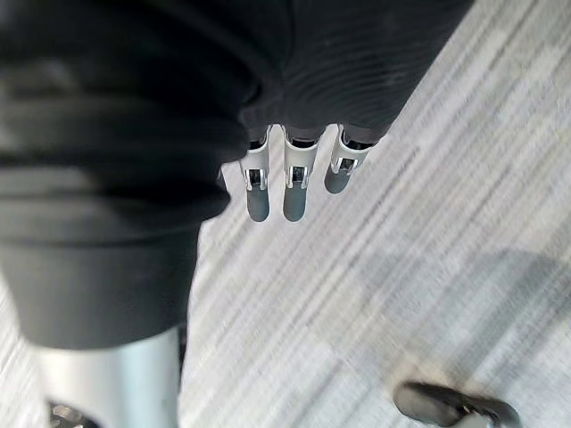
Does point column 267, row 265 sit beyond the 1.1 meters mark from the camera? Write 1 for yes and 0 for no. 0
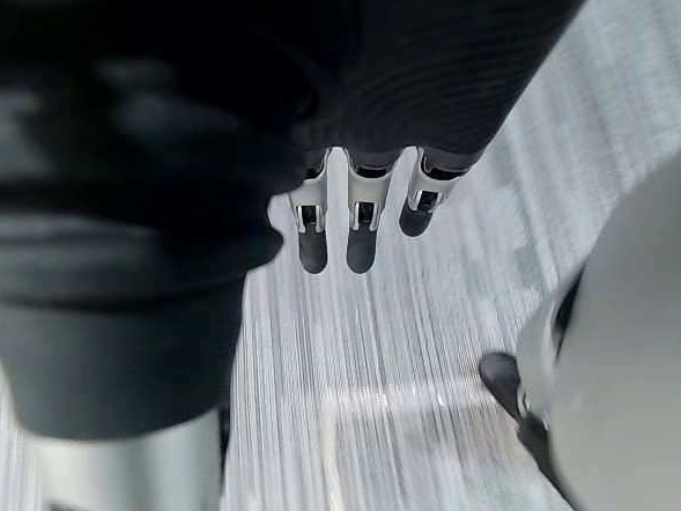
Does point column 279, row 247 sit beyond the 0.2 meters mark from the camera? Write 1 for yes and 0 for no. 0
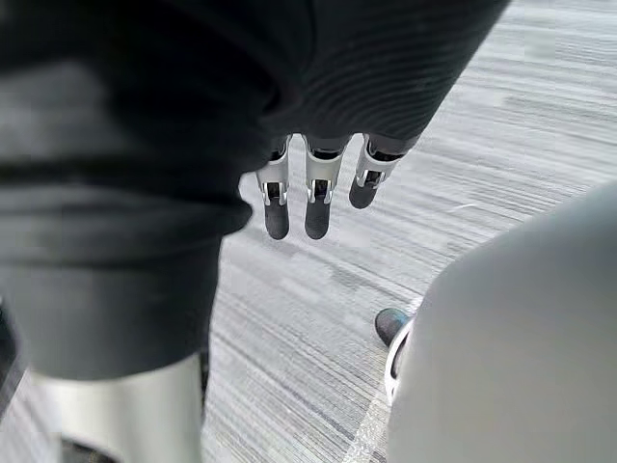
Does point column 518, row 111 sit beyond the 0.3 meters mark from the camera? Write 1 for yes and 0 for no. 1
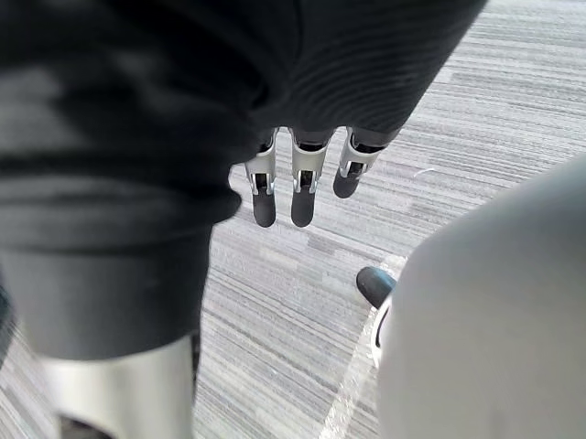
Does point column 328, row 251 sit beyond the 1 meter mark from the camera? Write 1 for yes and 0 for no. 0
